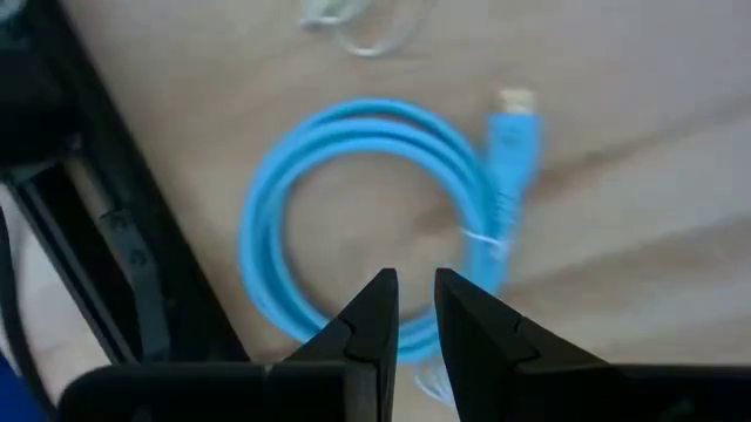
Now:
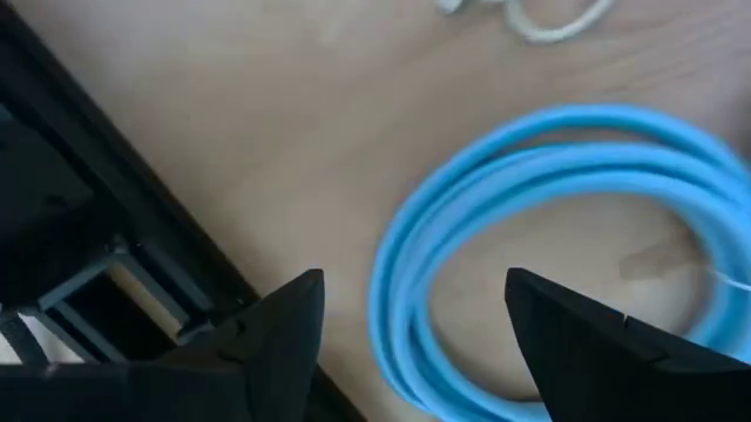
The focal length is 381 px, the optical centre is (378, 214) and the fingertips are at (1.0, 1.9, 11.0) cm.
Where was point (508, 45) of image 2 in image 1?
[340, 55]
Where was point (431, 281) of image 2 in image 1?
[281, 206]
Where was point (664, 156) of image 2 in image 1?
[407, 129]
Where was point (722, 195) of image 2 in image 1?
[445, 161]
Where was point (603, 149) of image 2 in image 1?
[372, 123]
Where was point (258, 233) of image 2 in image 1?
[183, 165]
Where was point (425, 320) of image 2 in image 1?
[277, 238]
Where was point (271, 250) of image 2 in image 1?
[191, 179]
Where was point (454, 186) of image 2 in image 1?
[293, 141]
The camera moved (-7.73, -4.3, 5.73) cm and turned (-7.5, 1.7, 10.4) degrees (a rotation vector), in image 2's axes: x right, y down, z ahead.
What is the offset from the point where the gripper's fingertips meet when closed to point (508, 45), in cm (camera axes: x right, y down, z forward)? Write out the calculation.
Match in image 1: (340, 55)
Lens distortion: small
Without the rotation = (340, 55) rotated by (7.5, -1.7, -10.4) degrees = (291, 4)
Shift in x = 291 − 508 = -217 px
Pixels from centre = 291 − 378 = -87 px
Depth = (focal length × move right − pixels from centre × move ahead) ÷ shift = (381 × (-7.73) − (-87) × 5.73) ÷ (-217) = (-2945.13 − (-498.51)) ÷ (-217) = -2446.62 ÷ (-217) = 11.3 cm
Right of the camera = (x − centre x) × depth ÷ focal length = (508 − 378) × 11.3 ÷ 381 = 3.9 cm
Down from the camera = (y − centre y) × depth ÷ focal length = (45 − 214) × 11.3 ÷ 381 = -5.0 cm
Offset = (right, down, depth) − fingertips = (3.9, -5.0, 11.3) − (1.0, 1.9, 11.0) = (2.9, -6.9, 0.3) cm
Would the fingertips close on that exact spot? no
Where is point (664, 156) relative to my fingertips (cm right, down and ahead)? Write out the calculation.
Match in image 1: (407, 129)
Lens distortion: small
Without the rotation = (407, 129) rotated by (7.5, -1.7, -10.4) degrees = (376, 72)
Shift in x = 376 − 664 = -288 px
Pixels from centre = 376 − 378 = -2 px
Depth = (focal length × move right − pixels from centre × move ahead) ÷ shift = (381 × (-7.73) − (-2) × 5.73) ÷ (-288) = (-2945.13 − (-11.46)) ÷ (-288) = -2933.67 ÷ (-288) = 10.2 cm
Right of the camera ≈ 7.8 cm
Down from the camera ≈ -1.6 cm
Offset = (right, down, depth) − fingertips = (7.8, -1.6, 10.2) − (1.0, 1.9, 11.0) = (6.8, -3.5, -0.8) cm
Would the fingertips close on that exact spot? no
